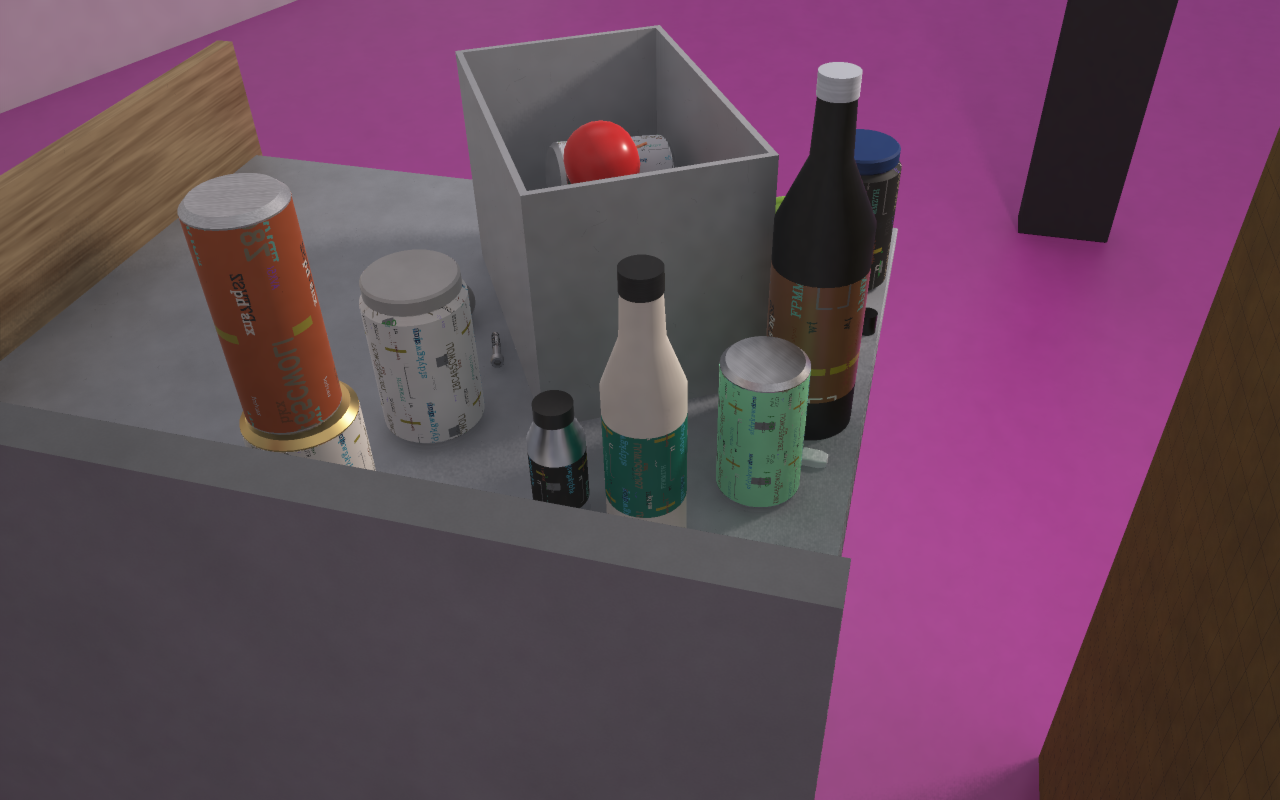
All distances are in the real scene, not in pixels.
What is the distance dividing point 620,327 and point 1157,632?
777 mm

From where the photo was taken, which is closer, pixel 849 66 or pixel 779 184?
pixel 849 66

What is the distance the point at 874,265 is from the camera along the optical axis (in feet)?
3.354

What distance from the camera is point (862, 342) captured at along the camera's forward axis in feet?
3.220

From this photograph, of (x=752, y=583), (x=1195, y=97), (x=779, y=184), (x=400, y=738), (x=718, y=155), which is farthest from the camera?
(x=1195, y=97)

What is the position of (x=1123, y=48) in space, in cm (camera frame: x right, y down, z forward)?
(116.2, -84.5, 252.8)

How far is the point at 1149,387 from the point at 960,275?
569mm

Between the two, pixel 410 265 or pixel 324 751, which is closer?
pixel 324 751

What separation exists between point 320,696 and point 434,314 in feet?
1.427

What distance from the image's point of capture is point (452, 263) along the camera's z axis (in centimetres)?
83.2

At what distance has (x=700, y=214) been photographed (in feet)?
2.657

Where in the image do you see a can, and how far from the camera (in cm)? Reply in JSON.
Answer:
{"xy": [761, 420], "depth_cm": 75.4}

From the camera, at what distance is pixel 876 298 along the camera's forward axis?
3.406 feet

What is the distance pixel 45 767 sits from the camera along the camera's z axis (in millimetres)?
531

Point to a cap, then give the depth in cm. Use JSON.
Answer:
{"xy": [869, 321], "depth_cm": 97.9}

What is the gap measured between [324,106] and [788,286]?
3.253 m

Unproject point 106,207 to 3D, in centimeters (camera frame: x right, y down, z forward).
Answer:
(-55.2, -19.9, 108.8)

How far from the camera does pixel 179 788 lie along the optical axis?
1.648 ft

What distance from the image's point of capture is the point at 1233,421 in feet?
3.238
